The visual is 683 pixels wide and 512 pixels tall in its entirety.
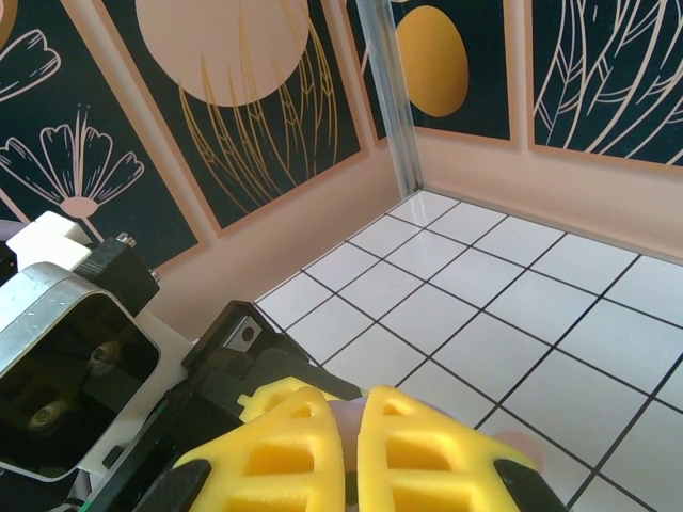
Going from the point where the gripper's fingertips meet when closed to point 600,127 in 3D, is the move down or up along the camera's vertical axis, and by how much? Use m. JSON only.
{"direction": "up", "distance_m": 0.206}

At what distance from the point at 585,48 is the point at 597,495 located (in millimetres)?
485

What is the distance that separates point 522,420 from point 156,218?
1.830 feet

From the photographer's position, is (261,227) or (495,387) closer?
(495,387)

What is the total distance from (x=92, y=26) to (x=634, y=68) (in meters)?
0.65

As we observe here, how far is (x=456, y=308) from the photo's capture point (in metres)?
0.56

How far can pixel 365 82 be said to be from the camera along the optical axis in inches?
30.20

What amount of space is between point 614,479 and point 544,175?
43.6 cm

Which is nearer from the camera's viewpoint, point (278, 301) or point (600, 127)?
point (600, 127)

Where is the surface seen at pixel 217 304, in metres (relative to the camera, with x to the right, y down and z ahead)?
(-0.216, 0.077, 0.735)

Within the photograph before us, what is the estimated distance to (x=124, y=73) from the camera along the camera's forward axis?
55.2 cm

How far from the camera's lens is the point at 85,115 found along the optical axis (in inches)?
21.35

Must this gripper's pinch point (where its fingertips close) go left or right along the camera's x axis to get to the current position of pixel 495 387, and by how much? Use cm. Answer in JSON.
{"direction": "right", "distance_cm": 16.6}

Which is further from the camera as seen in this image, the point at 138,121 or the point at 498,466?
the point at 138,121

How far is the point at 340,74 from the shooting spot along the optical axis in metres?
0.73

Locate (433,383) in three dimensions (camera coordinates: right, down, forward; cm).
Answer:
(10.6, 14.1, 48.3)

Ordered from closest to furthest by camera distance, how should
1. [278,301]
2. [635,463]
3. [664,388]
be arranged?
[635,463] → [664,388] → [278,301]

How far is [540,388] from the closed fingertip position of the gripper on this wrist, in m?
0.42

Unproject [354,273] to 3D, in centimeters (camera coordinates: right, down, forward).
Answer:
(2.2, 2.1, 69.0)

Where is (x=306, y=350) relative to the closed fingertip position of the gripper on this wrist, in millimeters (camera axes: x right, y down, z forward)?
(-50, 90, 491)

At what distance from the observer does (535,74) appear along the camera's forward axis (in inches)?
22.47

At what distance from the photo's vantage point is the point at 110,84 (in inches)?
21.52

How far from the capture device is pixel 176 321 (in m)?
0.70

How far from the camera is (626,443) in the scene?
14.85 inches

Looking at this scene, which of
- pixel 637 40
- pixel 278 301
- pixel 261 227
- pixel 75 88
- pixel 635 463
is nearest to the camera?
pixel 635 463

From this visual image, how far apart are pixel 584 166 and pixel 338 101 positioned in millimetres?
411

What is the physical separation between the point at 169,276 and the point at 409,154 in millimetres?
511
